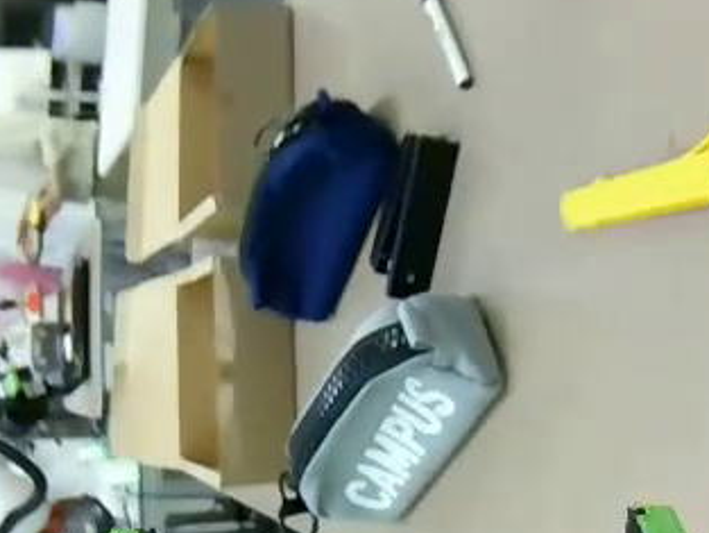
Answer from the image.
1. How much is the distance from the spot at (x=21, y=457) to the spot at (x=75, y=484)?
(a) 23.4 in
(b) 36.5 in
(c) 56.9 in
(c)
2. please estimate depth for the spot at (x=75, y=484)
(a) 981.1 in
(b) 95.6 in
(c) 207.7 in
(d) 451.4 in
(b)
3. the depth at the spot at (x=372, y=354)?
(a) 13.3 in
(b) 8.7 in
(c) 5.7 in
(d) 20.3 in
(d)
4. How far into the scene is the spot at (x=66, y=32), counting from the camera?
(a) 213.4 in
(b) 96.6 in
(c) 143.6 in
(a)
